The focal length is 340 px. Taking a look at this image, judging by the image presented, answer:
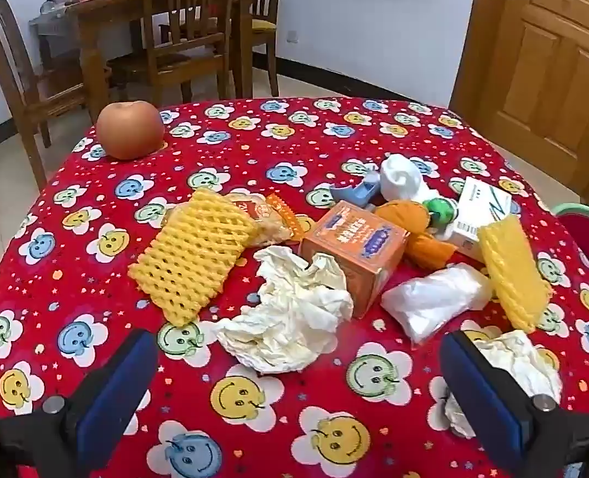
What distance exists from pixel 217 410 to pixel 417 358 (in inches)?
4.55

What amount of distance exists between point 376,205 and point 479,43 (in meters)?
1.54

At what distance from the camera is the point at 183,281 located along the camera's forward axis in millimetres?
197

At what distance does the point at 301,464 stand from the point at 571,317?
229 millimetres

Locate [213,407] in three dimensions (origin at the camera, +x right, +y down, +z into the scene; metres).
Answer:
(-0.043, 0.088, 0.158)

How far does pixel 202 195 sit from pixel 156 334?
95mm

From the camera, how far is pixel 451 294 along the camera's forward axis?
0.19 metres

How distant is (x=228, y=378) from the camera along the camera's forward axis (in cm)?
17.2

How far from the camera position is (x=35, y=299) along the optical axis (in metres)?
0.19

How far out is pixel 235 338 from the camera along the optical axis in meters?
0.16

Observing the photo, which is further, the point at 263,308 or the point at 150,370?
the point at 263,308

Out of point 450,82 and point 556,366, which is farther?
point 450,82

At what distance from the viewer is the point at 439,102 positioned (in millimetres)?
1574

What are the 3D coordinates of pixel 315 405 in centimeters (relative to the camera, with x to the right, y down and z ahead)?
(1.1, 8.7, 16.1)

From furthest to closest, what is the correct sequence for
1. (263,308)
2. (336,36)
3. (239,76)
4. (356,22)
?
(336,36)
(356,22)
(239,76)
(263,308)

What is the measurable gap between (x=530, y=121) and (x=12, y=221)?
2.58 meters

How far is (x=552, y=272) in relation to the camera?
0.755 ft

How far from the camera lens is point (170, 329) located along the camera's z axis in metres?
0.19

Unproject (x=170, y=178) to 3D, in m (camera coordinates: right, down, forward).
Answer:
(-0.119, -0.058, 0.304)

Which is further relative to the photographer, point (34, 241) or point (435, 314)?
point (34, 241)

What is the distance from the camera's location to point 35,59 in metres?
1.45

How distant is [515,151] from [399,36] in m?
0.90

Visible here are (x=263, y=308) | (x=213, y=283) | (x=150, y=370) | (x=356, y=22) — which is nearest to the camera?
(x=150, y=370)
